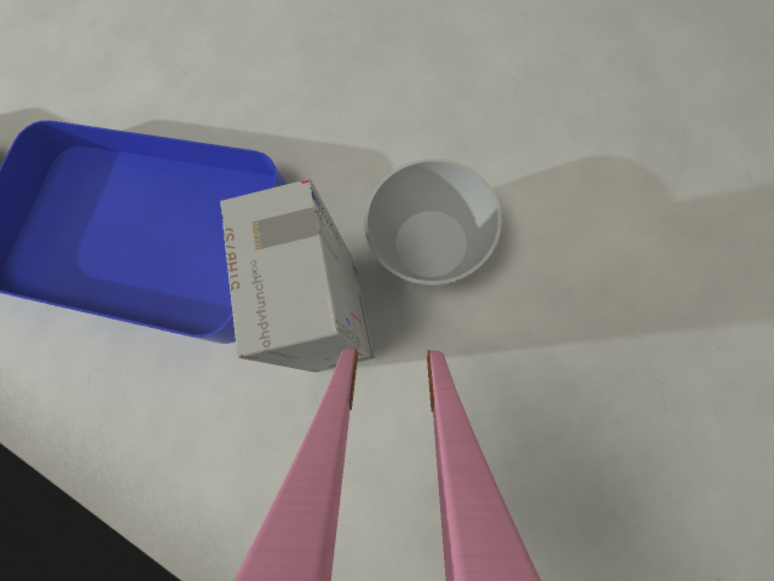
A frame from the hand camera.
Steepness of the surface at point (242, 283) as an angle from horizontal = 0 degrees
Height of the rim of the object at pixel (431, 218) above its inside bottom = 4.8 cm
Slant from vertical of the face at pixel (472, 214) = 22 degrees
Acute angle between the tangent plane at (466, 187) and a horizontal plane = 72 degrees
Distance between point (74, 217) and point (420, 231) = 33.0 cm
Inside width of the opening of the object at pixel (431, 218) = 9.3 cm
